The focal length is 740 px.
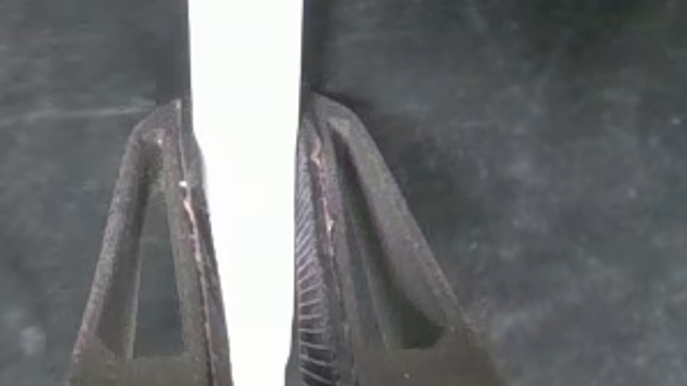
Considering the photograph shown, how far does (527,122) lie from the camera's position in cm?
13.3

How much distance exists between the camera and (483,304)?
15.1cm

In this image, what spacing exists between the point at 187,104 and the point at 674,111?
0.268 feet

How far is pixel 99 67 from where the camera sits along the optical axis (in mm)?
111

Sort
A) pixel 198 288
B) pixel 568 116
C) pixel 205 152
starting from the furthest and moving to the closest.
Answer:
pixel 568 116 > pixel 205 152 > pixel 198 288

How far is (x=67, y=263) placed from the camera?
0.127 m

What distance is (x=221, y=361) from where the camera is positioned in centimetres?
8.4

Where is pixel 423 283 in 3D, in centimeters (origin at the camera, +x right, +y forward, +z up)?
(0.9, 9.1, -1.0)

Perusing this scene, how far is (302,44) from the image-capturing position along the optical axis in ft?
0.383

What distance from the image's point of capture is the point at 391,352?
0.085m

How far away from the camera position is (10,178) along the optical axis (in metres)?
0.117

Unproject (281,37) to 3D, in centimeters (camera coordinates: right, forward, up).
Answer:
(-0.9, 10.6, 2.2)

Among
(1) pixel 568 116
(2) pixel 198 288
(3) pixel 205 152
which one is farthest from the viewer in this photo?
(1) pixel 568 116

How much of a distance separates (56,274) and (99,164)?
0.95 inches

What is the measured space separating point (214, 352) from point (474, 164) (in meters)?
0.066

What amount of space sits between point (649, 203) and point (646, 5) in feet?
0.123

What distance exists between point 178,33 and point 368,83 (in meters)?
0.032

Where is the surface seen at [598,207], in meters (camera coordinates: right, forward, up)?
(0.044, 0.145, -0.002)

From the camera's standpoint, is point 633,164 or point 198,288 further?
point 633,164

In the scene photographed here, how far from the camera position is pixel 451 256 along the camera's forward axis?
0.144 m

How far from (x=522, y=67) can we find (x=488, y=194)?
2.3 cm

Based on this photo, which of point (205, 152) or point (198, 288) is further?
point (205, 152)
